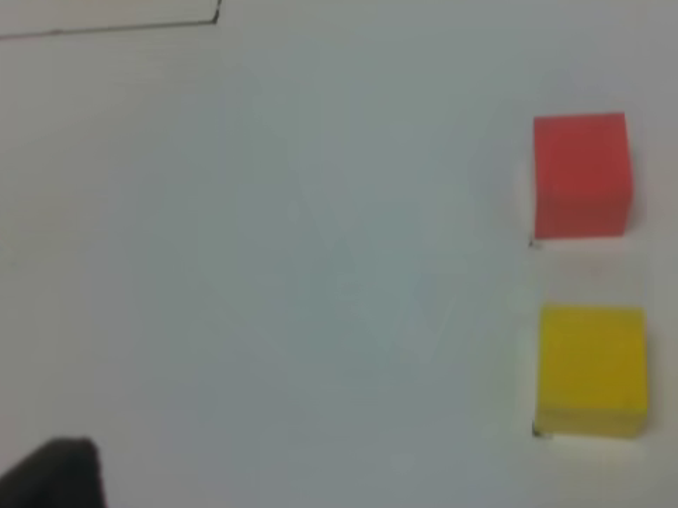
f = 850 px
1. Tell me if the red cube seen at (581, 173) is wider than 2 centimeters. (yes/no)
yes
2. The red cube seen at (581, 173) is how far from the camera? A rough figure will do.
approx. 0.37 meters
